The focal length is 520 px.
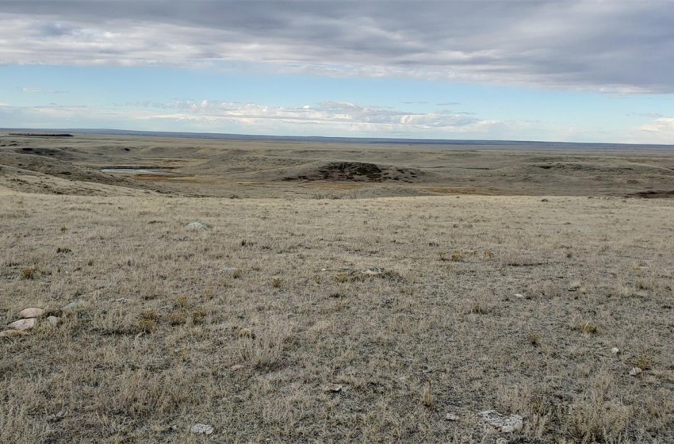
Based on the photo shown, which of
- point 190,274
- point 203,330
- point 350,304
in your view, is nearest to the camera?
point 203,330

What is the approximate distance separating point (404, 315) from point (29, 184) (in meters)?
35.3

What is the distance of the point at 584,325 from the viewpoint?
8.60 metres

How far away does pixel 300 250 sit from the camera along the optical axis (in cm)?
1462

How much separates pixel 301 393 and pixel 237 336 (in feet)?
6.83

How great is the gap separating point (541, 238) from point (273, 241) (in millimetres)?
9175

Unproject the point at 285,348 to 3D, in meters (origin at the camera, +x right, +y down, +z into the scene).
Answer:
(-0.73, 1.80, 7.44)

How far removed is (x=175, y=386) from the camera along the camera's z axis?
6066 mm

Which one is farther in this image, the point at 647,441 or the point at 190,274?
the point at 190,274

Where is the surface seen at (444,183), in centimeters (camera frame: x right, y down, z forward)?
(1571, -562, 7650)

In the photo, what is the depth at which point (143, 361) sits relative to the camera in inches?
267

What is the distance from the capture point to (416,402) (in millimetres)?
5926

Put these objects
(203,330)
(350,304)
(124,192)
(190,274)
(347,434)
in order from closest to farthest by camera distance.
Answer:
(347,434)
(203,330)
(350,304)
(190,274)
(124,192)

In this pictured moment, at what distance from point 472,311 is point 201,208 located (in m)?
18.0

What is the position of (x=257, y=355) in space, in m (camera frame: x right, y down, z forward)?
(-1.06, 1.77, 6.93)

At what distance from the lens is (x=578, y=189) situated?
225ft

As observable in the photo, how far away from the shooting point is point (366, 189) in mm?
55250

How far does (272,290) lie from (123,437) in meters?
5.41

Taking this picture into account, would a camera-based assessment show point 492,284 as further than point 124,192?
No

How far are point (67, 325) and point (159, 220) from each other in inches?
473

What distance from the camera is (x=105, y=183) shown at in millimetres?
49000

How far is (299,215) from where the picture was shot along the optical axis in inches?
938

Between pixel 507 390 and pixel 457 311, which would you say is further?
pixel 457 311
